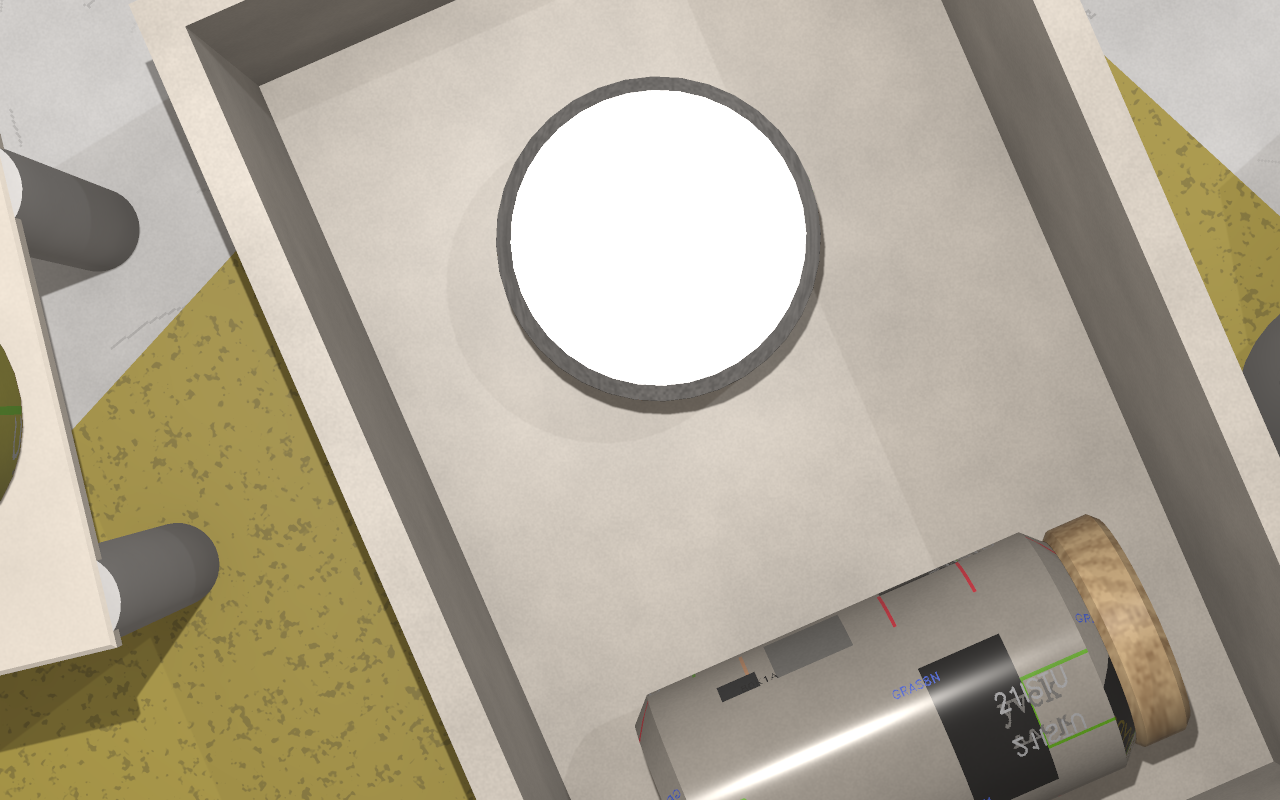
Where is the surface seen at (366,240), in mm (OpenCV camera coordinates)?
(-75, -44, 720)

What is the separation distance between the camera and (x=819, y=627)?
2.230 ft

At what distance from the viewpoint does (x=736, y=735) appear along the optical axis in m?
0.66

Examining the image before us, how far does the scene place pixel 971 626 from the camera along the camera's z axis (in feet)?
2.17

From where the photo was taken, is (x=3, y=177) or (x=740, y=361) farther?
(x=740, y=361)

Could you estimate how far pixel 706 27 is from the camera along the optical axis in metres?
0.72

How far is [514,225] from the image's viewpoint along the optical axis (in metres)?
0.69

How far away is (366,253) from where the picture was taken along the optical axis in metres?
0.72

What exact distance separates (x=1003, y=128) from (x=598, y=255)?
11.7 cm

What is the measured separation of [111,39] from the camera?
28.56 inches

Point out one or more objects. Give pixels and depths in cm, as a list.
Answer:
- can (658,238): 68.5 cm

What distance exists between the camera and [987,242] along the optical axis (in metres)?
0.72

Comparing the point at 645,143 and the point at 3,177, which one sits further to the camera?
the point at 645,143

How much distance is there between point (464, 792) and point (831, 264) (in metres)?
0.18

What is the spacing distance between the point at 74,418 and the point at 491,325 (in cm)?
11.8

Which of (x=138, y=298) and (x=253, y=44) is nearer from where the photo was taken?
(x=253, y=44)

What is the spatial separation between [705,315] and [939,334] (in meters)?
0.07

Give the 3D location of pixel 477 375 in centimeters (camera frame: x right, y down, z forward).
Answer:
(-4.4, -0.7, 72.0)
